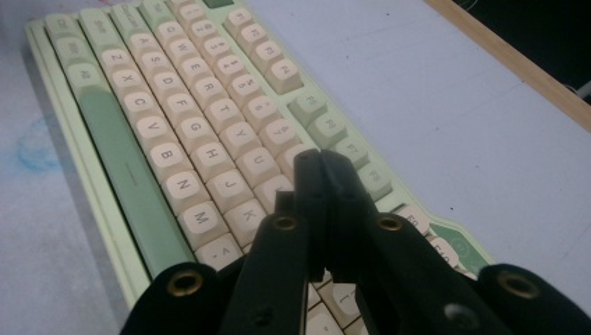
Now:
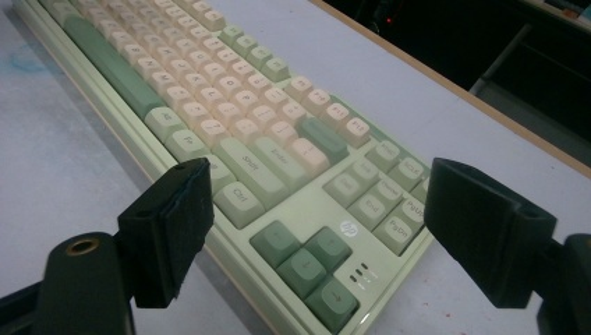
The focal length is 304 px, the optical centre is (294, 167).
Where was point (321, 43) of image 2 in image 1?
[427, 73]
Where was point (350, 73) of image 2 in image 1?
[468, 130]
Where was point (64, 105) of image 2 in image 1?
[72, 236]
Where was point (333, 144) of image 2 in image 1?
out of view
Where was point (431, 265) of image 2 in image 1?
out of view
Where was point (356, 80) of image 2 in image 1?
[476, 144]
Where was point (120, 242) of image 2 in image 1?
on the gripper
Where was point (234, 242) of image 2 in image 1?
out of view
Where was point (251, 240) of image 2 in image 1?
out of view
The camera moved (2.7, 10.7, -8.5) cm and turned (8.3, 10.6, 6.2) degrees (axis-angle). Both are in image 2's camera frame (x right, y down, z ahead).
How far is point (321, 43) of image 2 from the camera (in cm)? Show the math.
Same point in image 1: (427, 73)
Lens distortion: small
With the camera's turn undone = (427, 73) rotated by (-8.3, -10.6, -6.2) degrees = (354, 114)
Parallax in y = 114 - 43 = 71 px
Pixels from centre = 114 - 167 = -53 px
Depth = (focal length × move down - pixels from centre × move ahead) / parallax = (304 × 10.7 - (-53) × (-8.5)) / 71 = (3252.8 - 450.5) / 71 = 2802.3 / 71 = 39.5 cm
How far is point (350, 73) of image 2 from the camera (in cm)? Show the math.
Same point in image 1: (468, 130)
Lens distortion: small
With the camera's turn undone = (468, 130) rotated by (-8.3, -10.6, -6.2) degrees = (396, 161)
Parallax in y = 161 - 73 = 88 px
Pixels from centre = 161 - 167 = -6 px
Depth = (focal length × move down - pixels from centre × move ahead) / parallax = (304 × 10.7 - (-6) × (-8.5)) / 88 = (3252.8 - 51) / 88 = 3201.8 / 88 = 36.4 cm
